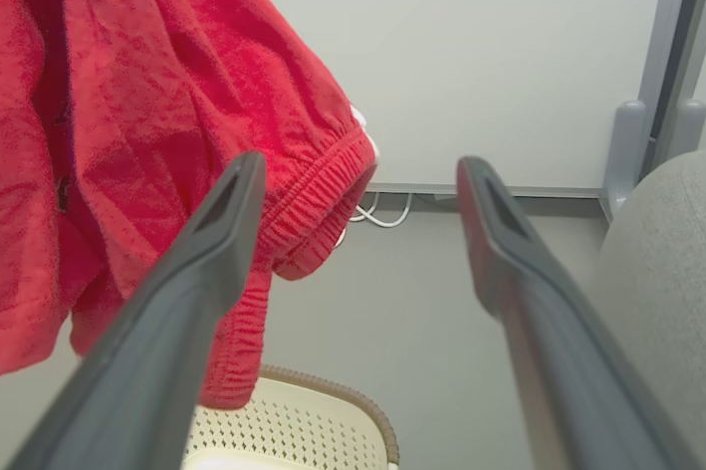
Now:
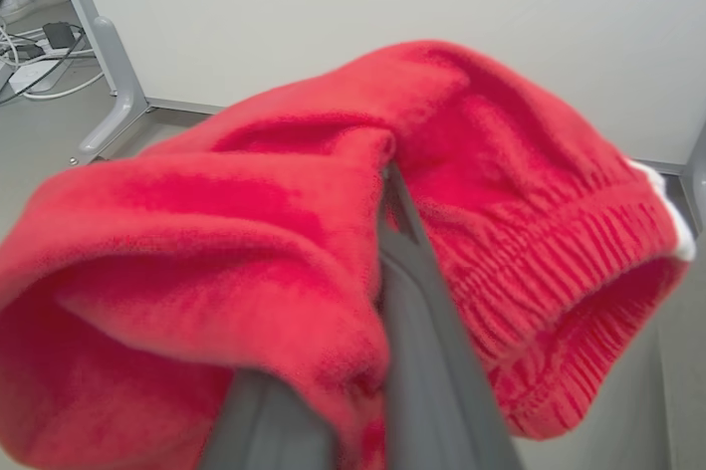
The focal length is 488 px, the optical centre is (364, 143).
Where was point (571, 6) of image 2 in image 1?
[482, 61]
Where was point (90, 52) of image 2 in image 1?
hidden
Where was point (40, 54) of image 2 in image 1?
out of view
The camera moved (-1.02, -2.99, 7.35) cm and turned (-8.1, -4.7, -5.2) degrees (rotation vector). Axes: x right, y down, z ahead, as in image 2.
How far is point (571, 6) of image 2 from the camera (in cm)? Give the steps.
In image 1: (482, 61)
Lens distortion: small
Without the rotation = (482, 61) rotated by (8.1, 4.7, 5.2) degrees = (541, -1)
Disparity in x = 541 − 571 = -30 px
Pixels from centre = 541 − 364 = 177 px
Depth = (focal length × move right − pixels from centre × move ahead) / disparity = (488 × (-1.02) − 177 × 7.35) / (-30) = (-497.76 − 1300.95) / (-30) = -1798.71 / (-30) = 60.0 cm
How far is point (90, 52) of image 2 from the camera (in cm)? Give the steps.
In image 1: hidden, so can't triangulate
Depth by eye ≈ 122.7 cm
